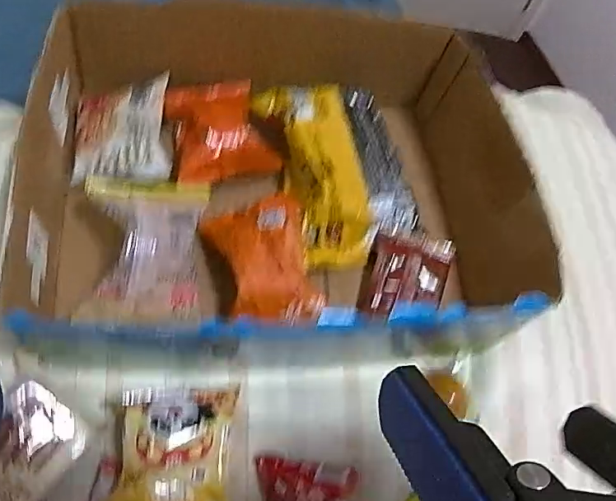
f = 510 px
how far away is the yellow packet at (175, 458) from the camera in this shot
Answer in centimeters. 28.9 centimeters.
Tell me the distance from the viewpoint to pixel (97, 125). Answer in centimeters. 36.6 centimeters.
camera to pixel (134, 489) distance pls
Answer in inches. 10.7 inches.
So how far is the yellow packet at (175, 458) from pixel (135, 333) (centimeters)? 10.4 centimeters.
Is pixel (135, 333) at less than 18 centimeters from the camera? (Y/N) N.
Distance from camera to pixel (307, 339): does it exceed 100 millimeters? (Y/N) Y.
